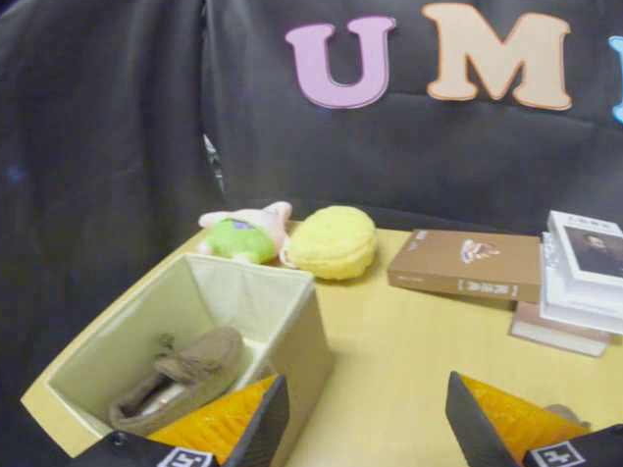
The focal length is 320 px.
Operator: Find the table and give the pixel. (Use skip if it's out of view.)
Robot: (383, 442)
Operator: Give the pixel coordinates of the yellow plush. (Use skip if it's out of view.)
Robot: (334, 241)
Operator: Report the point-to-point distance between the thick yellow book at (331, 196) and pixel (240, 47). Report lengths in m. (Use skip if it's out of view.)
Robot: skip
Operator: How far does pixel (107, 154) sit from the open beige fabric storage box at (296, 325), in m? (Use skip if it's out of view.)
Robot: ~0.700 m.
